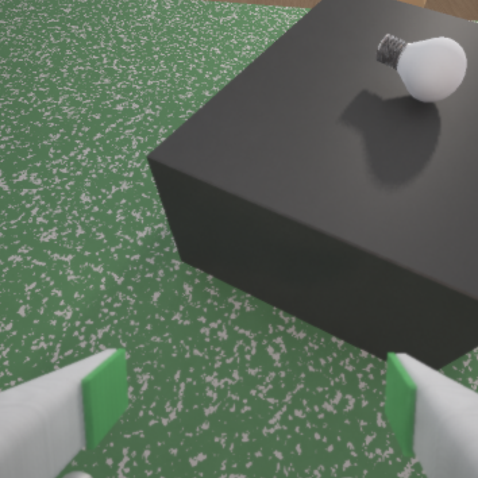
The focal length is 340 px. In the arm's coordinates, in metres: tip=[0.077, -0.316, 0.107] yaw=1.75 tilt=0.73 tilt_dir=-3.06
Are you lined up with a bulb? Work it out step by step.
Bulb: pixel (426, 65)
Spot straight below the gripper: (254, 423)
Gap right in the image ≈ 0.072 m
Gap up in the image ≈ 0.146 m
Image right, in the arm's axes = (cos(yaw), sin(yaw)) = (cos(1.75), sin(1.75)) = (-0.178, 0.984)
Image up, in the arm's axes = (-sin(yaw), cos(yaw)) = (-0.984, -0.178)
Move = gap right · image right + gap up · image up = 0.072 · (-0.178, 0.984) + 0.146 · (-0.984, -0.178) = (-0.156, 0.045) m
New position = tip + move = (0.077, -0.316) + (-0.156, 0.045) = (-0.079, -0.271) m
Distance to move = √((-0.156)² + 0.045²) = 0.162 m
Lined up (within 0.02 m)? 0.162 ≥ 0.02, so no
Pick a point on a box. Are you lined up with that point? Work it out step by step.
Box: pixel (367, 181)
Spot straight below the gripper: (254, 423)
Gap right in the image ≈ 0.043 m
Gap up in the image ≈ 0.087 m
Image right, in the arm's axes = (cos(yaw), sin(yaw)) = (cos(1.75), sin(1.75)) = (-0.178, 0.984)
Image up, in the arm's axes = (-sin(yaw), cos(yaw)) = (-0.984, -0.178)
Move = gap right · image right + gap up · image up = 0.043 · (-0.178, 0.984) + 0.087 · (-0.984, -0.178) = (-0.093, 0.027) m
New position = tip + move = (0.077, -0.316) + (-0.093, 0.027) = (-0.016, -0.289) m
Distance to move = √((-0.093)² + 0.027²) = 0.097 m
Lined up (within 0.02 m)? 0.097 ≥ 0.02, so no
